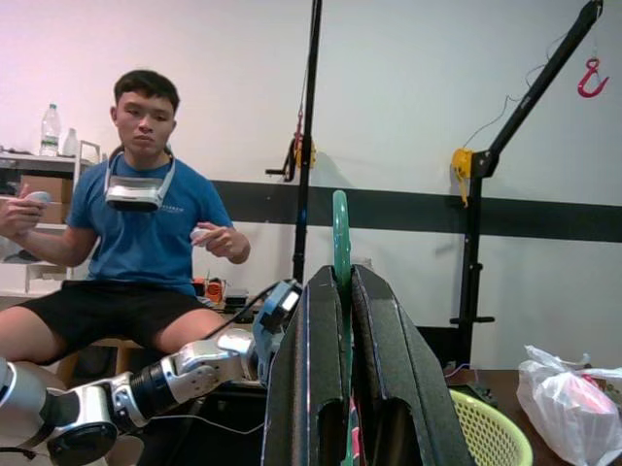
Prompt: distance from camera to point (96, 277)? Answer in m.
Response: 1.186 metres or so.

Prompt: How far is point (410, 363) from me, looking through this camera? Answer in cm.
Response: About 6.9 centimetres from the camera.

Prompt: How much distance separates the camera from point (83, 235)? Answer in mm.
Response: About 1219 millimetres.

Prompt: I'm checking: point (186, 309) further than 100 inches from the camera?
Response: No

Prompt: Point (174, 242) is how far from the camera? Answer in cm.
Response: That's 123.0 centimetres.

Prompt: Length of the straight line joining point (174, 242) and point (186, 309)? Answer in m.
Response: That's roughly 0.232 metres.

